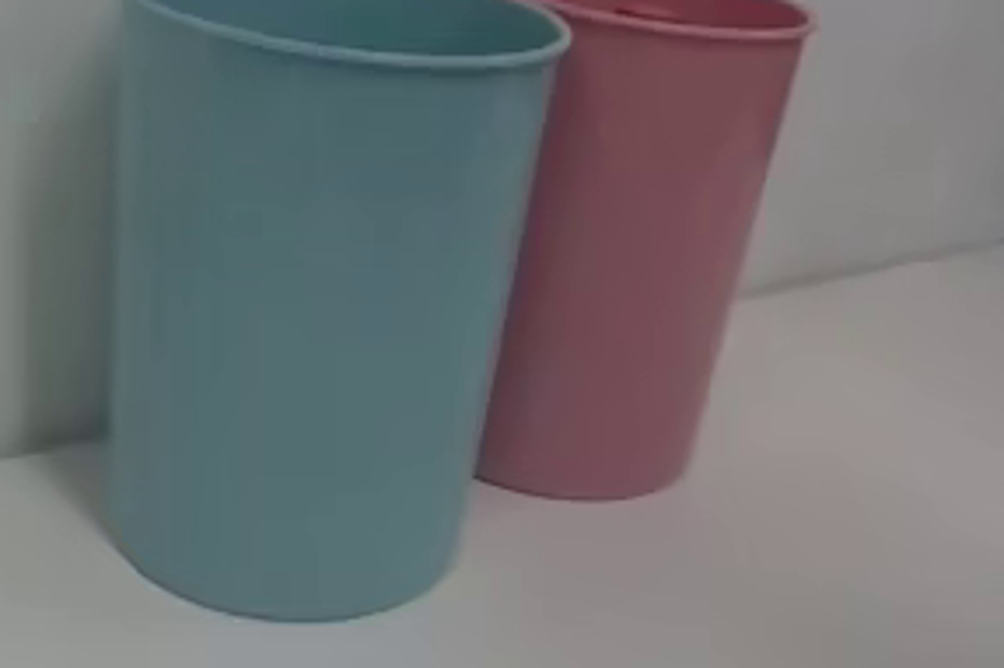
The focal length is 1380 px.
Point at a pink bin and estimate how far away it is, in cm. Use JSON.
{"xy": [666, 117], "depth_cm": 55.0}
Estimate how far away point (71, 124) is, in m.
0.56
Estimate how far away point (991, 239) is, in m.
1.04
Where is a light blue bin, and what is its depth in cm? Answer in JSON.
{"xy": [316, 225], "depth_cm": 45.2}
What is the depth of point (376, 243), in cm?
45.7
